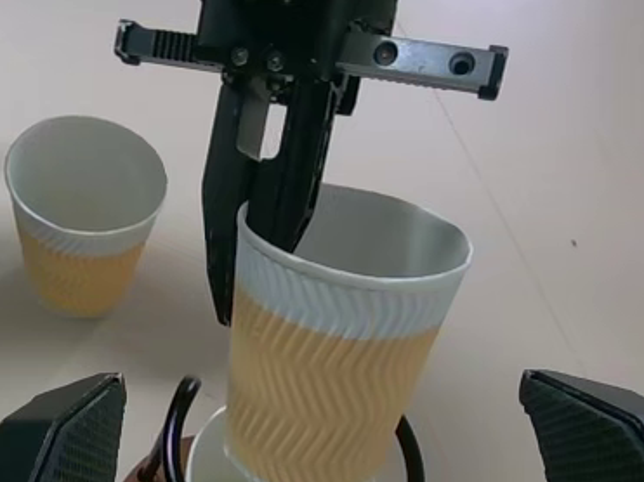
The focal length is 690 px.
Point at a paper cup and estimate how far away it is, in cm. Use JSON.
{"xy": [84, 179], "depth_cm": 34.7}
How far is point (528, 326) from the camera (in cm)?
45.6
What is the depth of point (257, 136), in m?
0.22
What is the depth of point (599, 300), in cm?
48.8
